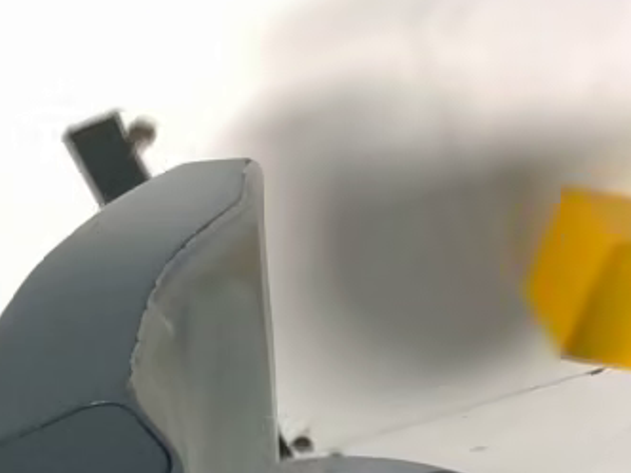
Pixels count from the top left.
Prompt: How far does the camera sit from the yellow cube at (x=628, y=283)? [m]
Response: 0.214 m or so.

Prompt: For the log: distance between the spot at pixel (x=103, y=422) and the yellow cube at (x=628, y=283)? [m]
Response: It comes to 0.179 m.

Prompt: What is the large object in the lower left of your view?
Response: It looks like a grey gripper finger, probably your own.

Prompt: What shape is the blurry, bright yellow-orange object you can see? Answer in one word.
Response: Cube

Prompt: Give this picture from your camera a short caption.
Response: Close-up of a gripper over a white surface

